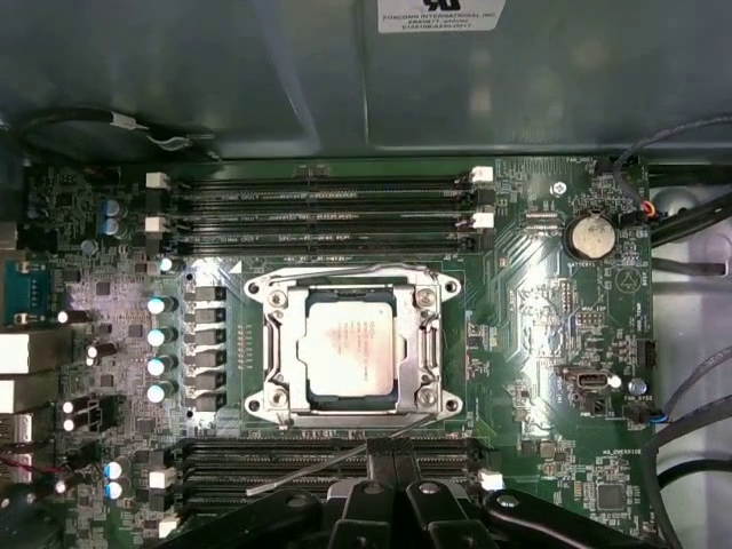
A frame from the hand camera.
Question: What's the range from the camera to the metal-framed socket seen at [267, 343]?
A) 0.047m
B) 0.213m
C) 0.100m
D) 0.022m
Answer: B)

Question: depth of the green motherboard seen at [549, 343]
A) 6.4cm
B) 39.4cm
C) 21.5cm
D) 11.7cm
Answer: C)

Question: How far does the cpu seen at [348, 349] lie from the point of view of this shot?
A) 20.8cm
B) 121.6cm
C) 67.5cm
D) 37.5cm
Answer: A)

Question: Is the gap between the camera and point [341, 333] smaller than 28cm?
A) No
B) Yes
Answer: B)

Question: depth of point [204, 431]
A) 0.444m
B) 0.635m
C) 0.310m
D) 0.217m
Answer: D)

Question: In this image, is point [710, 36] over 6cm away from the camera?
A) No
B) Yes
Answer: B)

